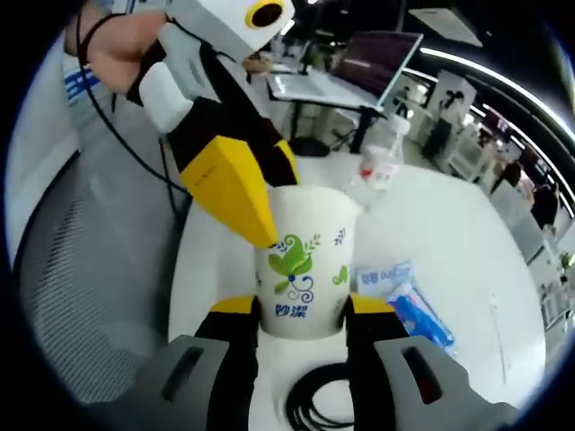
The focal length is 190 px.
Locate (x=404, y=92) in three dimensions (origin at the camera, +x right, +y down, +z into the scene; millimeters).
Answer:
(2396, -2626, 3169)

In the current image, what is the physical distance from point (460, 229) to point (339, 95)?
18.10 inches

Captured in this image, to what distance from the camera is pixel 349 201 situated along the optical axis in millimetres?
109

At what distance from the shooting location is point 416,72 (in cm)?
286.4

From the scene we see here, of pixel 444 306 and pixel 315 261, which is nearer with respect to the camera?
pixel 315 261

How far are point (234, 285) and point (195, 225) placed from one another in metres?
0.11

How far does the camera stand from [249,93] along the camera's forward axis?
11.9 centimetres

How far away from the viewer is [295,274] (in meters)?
0.09

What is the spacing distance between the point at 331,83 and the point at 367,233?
1.611 feet

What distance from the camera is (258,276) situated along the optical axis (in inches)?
3.91

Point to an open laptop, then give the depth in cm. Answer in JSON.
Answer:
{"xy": [360, 68], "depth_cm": 42.0}

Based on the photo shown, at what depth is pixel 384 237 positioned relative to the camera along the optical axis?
0.978ft

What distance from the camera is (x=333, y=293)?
0.295 ft

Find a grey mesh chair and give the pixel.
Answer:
(81, 287)

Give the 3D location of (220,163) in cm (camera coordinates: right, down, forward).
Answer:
(-2.7, -1.6, 6.1)

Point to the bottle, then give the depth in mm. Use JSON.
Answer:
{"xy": [382, 159], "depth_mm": 250}

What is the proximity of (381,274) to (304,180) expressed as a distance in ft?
0.73

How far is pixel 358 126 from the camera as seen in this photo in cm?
56.3

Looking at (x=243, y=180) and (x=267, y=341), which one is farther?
(x=267, y=341)

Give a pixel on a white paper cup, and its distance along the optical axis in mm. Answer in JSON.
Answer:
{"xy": [304, 256], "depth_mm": 90}

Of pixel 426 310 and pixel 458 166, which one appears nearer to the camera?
pixel 426 310
